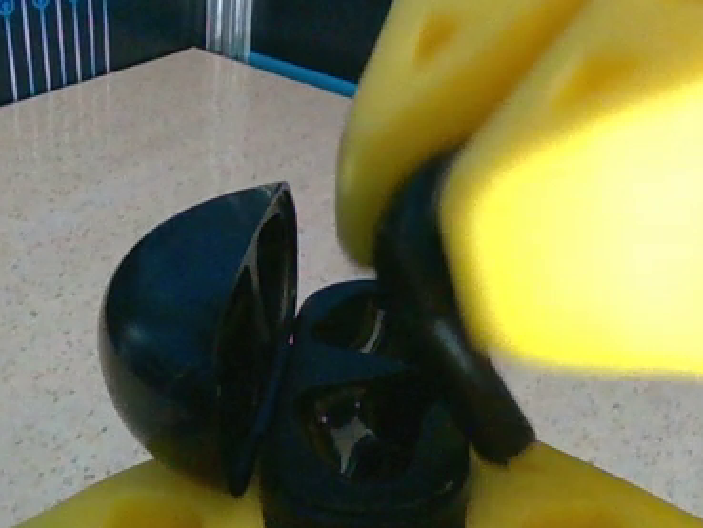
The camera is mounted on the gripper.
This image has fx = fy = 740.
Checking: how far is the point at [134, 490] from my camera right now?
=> 2.8 in.
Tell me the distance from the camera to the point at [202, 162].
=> 23.6 in.
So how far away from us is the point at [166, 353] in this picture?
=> 2.5 in.
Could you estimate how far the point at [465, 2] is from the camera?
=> 2.5 in.
